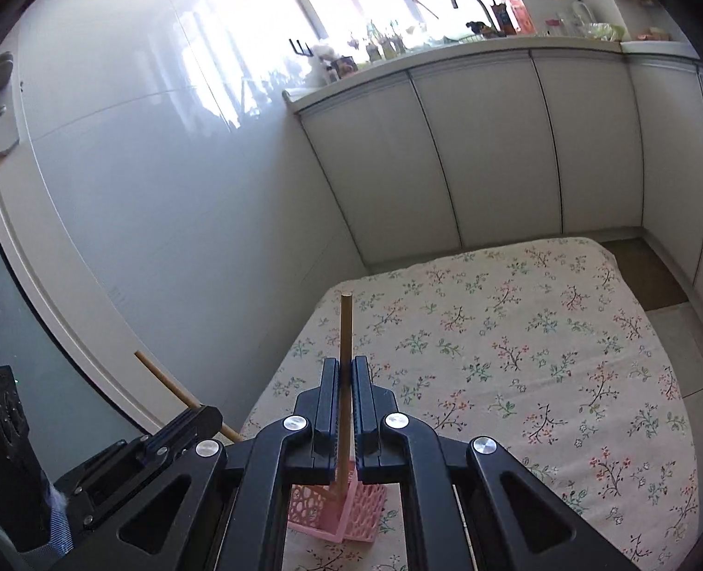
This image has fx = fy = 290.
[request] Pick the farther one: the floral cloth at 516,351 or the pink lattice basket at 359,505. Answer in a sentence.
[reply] For the floral cloth at 516,351 versus the pink lattice basket at 359,505, the deeper object is the floral cloth.
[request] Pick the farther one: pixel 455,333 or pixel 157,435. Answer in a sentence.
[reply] For pixel 455,333 versus pixel 157,435, the deeper object is pixel 455,333.
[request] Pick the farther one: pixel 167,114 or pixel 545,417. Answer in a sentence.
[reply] For pixel 167,114 versus pixel 545,417, the deeper object is pixel 167,114.
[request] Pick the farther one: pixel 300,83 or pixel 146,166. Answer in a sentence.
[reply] For pixel 300,83 versus pixel 146,166, the deeper object is pixel 300,83.
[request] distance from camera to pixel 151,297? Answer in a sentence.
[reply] The photo places pixel 151,297 at a depth of 38.5 cm.
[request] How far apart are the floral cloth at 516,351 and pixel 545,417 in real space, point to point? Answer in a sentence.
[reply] The distance separating the floral cloth at 516,351 and pixel 545,417 is roughly 10.7 cm.
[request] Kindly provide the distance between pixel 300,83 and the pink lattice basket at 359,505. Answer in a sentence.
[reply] A string stretched from pixel 300,83 to the pink lattice basket at 359,505 would measure 122.5 cm.
